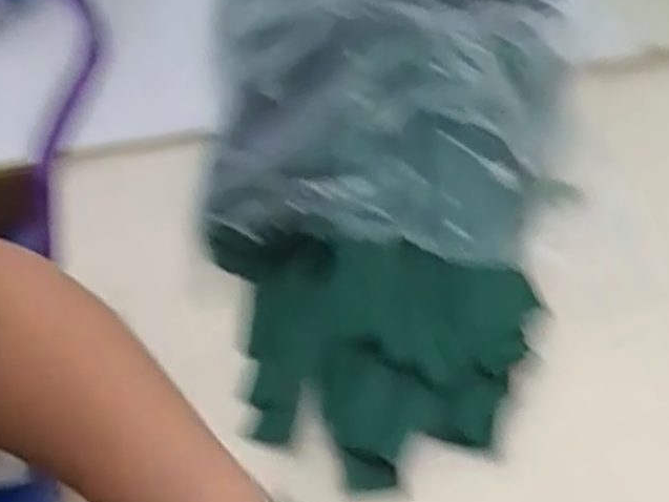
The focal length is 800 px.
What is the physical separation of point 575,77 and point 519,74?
2.29 inches

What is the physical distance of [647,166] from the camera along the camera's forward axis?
0.493 meters

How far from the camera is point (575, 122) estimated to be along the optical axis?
19.39 inches

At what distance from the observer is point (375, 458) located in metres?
0.376

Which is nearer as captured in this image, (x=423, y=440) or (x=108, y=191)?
(x=423, y=440)

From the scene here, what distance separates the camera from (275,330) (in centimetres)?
42.3

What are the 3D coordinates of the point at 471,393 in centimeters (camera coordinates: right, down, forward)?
(6.6, 6.9, 38.7)

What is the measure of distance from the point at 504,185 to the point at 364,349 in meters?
0.122

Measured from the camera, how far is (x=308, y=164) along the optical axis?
0.434 meters

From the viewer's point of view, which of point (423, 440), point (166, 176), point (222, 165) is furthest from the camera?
point (166, 176)

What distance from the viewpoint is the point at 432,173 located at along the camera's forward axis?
0.426 m

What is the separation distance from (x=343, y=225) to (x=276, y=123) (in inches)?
3.06

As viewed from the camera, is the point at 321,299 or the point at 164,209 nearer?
the point at 321,299

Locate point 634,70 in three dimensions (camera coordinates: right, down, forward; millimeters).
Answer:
(207, -124, 540)

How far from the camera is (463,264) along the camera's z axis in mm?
408

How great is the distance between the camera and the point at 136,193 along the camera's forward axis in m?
0.534

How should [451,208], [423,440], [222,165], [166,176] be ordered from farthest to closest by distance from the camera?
[166,176] → [222,165] → [451,208] → [423,440]

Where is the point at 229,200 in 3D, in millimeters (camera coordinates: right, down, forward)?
(-57, -28, 443)

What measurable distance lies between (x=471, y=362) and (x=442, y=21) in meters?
0.209

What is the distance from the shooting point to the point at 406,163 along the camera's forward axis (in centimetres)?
42.8

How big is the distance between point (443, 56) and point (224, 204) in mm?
150

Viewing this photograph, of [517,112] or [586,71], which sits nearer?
[517,112]

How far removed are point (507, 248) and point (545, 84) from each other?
140mm
